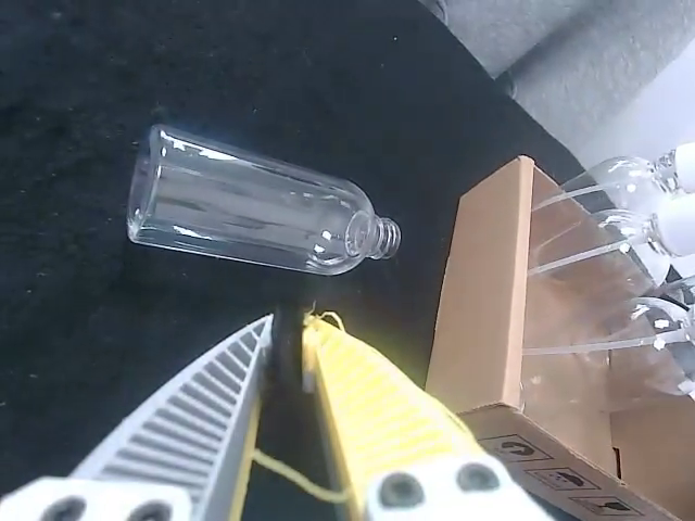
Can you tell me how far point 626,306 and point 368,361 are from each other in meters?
0.147

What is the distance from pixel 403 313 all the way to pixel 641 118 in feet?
1.386

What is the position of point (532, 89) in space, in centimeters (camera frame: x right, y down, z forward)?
(22.0, -18.4, 55.6)

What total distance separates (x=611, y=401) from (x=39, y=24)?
14.40 inches

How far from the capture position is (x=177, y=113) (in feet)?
0.746

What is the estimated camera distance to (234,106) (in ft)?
0.811

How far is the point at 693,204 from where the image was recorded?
0.188 metres

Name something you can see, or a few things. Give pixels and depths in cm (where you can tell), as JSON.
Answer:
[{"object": "uncapped clear bottle", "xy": [255, 217]}, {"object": "cardboard box", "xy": [494, 315], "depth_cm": 21.8}]

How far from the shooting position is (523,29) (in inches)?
20.43

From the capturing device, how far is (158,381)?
0.570ft

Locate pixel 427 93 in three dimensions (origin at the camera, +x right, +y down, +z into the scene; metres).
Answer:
(0.064, -0.113, 0.350)

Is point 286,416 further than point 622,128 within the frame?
No

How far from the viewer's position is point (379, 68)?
33.2cm

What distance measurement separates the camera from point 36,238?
173 millimetres

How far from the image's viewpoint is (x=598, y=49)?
501mm

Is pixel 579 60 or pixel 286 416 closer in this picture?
pixel 286 416

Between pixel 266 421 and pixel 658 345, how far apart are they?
15.2 centimetres

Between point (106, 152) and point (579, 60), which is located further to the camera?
point (579, 60)
